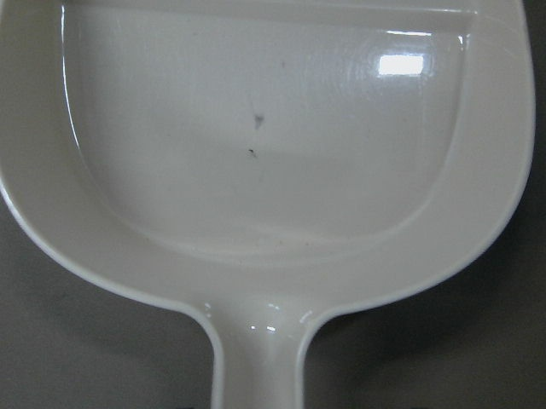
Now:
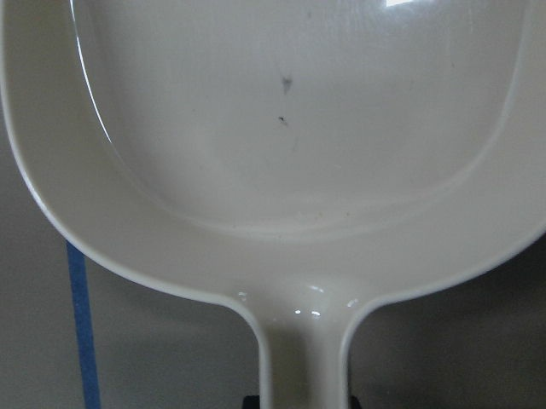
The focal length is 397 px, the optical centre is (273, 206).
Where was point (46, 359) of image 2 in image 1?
out of view
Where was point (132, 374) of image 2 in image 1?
out of view
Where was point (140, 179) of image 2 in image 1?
[23, 172]
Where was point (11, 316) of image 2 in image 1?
out of view
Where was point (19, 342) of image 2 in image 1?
out of view
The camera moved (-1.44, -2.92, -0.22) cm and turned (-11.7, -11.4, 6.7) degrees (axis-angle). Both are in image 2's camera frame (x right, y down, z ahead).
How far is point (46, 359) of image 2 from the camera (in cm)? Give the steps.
Match in image 1: out of view, so can't triangulate
Depth by eye ≈ 23.7 cm
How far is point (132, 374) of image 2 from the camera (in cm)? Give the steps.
Match in image 1: out of view, so can't triangulate
Depth by eye ≈ 22.9 cm
